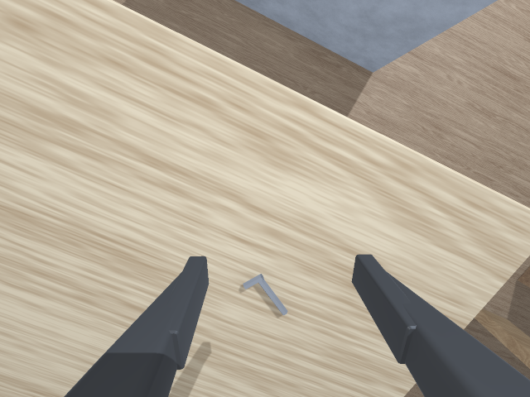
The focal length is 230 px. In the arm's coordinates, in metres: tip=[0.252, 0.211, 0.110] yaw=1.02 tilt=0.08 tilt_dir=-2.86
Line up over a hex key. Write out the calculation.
Hex key: pixel (267, 290)
Where the gripper would land: (276, 200)
Gap right in the picture ≈ -0.006 m
Gap up in the picture ≈ -0.087 m
Picture right, in the arm's axes = (cos(yaw), sin(yaw)) = (cos(1.02), sin(1.02)) = (0.523, 0.852)
Picture up, in the arm's axes = (-sin(yaw), cos(yaw)) = (-0.852, 0.523)
Move = gap right × picture right + gap up × picture up = -0.006 × (0.523, 0.852) + (-0.087) × (-0.852, 0.523) = (0.071, -0.051) m
New position = tip + move = (0.252, 0.211) + (0.071, -0.051) = (0.323, 0.160) m
Distance to move = √(0.071² + (-0.051)²) = 0.087 m
Lined up already (within 0.02 m)? 0.087 ≥ 0.02, so no
